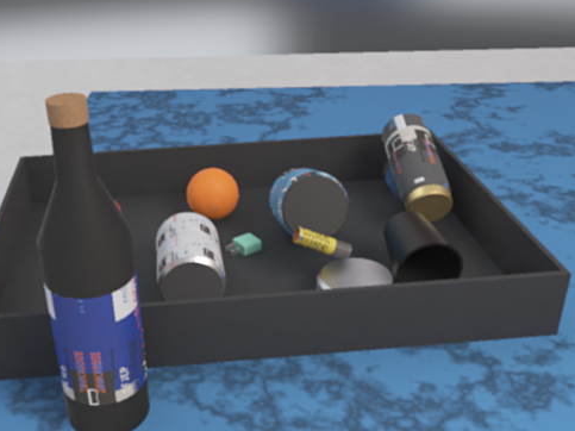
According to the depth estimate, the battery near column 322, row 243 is eight hundred five millimetres from the camera.
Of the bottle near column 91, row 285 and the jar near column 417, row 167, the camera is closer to the bottle.
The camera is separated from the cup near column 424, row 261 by eight hundred forty-two millimetres.
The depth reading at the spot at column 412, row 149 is nine hundred thirty-nine millimetres.
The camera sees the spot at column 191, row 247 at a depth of seven hundred sixty-eight millimetres.
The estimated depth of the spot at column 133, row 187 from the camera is one thousand thirty-eight millimetres.
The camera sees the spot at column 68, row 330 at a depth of five hundred sixty-seven millimetres.
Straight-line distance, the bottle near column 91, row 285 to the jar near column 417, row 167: five hundred millimetres.
